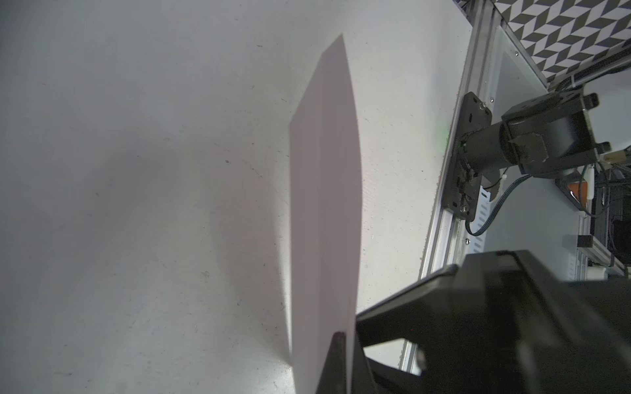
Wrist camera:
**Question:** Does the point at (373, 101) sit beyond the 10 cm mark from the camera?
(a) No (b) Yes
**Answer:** (b)

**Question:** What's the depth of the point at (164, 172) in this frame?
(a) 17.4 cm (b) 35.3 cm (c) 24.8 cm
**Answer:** (a)

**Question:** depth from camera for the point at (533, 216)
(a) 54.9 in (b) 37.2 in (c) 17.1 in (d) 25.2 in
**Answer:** (c)

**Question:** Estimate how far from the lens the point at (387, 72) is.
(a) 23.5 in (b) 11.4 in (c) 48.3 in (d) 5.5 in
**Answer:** (b)

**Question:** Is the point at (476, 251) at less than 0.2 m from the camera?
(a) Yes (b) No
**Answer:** (b)

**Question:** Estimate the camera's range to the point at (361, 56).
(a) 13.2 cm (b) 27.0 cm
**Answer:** (b)

